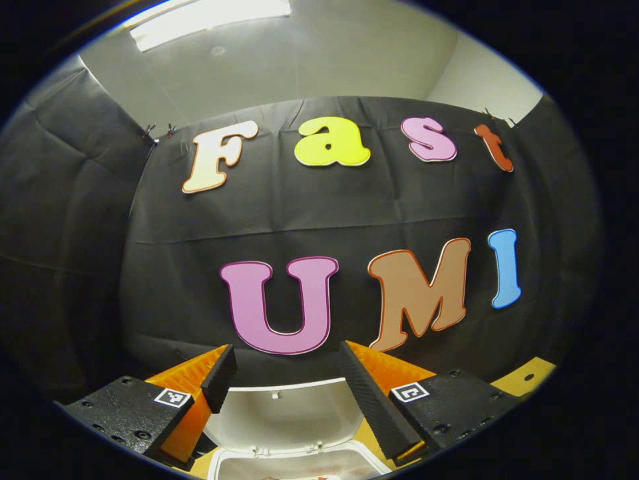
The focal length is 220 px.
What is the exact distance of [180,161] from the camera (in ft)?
1.982

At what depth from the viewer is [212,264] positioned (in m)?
0.510

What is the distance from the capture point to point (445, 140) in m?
0.558

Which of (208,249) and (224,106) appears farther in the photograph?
(224,106)

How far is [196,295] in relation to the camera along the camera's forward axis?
49.3 centimetres

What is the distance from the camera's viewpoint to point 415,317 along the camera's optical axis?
46.9 cm

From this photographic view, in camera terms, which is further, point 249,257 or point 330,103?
point 330,103

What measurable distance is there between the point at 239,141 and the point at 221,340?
72.4 cm

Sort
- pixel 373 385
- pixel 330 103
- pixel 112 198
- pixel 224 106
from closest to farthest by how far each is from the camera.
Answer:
1. pixel 373 385
2. pixel 112 198
3. pixel 330 103
4. pixel 224 106

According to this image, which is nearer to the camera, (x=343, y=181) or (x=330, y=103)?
(x=343, y=181)

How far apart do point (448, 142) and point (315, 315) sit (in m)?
0.751

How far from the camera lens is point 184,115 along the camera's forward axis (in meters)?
1.447

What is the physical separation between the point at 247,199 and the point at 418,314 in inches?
22.76

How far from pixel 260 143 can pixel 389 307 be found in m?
0.671

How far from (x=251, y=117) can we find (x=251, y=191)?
0.397 metres

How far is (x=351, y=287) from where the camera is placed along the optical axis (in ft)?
1.601

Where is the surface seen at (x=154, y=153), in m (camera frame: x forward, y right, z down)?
(0.624, -0.685, -0.435)

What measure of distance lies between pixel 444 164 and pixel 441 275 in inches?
14.97

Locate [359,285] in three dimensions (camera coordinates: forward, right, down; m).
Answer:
(0.488, 0.097, 0.120)

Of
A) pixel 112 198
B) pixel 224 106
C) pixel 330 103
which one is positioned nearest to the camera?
pixel 112 198

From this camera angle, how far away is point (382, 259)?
461 mm

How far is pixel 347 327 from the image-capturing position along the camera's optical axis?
47.9cm

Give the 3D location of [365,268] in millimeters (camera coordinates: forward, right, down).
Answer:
(493, 112, 76)
